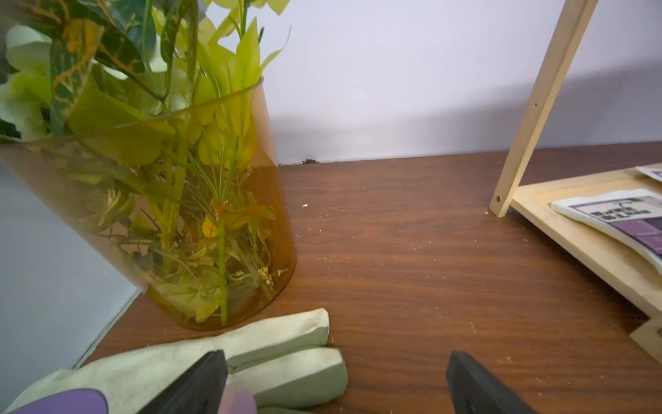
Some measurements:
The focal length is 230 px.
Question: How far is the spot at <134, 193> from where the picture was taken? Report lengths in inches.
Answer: 5.2 inches

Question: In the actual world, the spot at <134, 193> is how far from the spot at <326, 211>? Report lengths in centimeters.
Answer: 22.5 centimeters

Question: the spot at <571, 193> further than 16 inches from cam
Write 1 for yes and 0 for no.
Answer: 0

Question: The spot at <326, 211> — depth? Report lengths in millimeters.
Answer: 330 millimeters

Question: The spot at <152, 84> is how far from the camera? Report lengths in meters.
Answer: 0.126 meters

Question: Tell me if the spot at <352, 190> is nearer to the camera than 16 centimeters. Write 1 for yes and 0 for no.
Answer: 0

